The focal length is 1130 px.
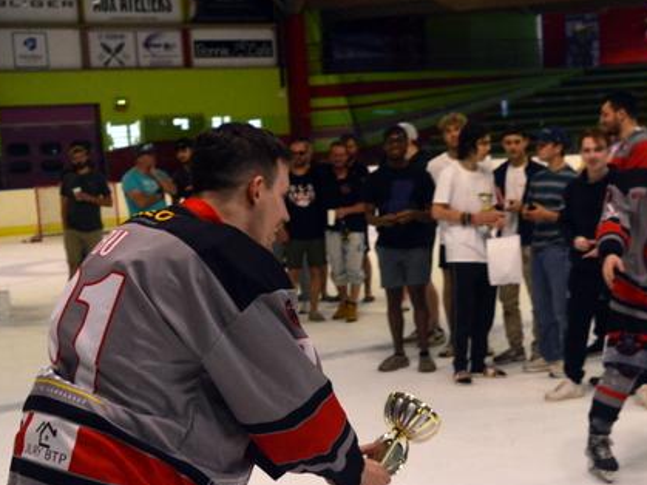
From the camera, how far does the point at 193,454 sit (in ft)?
5.83

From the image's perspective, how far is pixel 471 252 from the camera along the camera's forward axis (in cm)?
630

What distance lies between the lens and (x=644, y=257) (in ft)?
14.4

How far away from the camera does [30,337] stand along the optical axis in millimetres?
8893

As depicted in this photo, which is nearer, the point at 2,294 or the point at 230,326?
the point at 230,326

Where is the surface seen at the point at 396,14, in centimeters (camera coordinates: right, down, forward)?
(156, -485, 2462)

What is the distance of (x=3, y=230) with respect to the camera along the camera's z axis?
19.6 meters

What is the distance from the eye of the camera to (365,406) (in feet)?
19.9

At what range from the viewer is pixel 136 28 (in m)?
23.3

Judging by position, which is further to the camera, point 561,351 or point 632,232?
point 561,351

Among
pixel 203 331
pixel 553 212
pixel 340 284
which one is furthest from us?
pixel 340 284

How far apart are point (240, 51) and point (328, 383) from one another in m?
23.1

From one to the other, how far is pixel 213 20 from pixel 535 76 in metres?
7.41

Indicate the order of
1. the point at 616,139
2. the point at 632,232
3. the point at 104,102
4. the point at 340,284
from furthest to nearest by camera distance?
the point at 104,102
the point at 340,284
the point at 616,139
the point at 632,232

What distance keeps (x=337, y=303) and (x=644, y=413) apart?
492 cm

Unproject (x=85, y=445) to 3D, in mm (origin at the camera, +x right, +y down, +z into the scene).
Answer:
(-369, 316, 1749)

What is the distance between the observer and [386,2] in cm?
2422

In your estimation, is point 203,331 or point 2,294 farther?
point 2,294

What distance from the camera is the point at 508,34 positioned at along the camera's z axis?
26754 millimetres

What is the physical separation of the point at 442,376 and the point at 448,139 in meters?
1.40

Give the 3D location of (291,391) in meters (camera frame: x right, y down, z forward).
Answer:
(-0.05, 0.23, 1.74)

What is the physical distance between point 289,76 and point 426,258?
18.7 m

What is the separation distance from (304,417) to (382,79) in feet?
79.1
